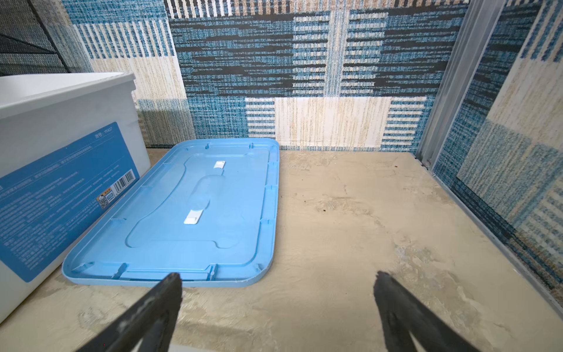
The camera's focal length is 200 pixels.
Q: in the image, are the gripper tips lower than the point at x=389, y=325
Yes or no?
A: no
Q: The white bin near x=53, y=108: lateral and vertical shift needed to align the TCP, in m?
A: 0.242 metres left, then 0.050 metres up
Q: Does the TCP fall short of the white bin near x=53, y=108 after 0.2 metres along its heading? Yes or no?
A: no
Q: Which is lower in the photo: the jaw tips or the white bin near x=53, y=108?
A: the jaw tips
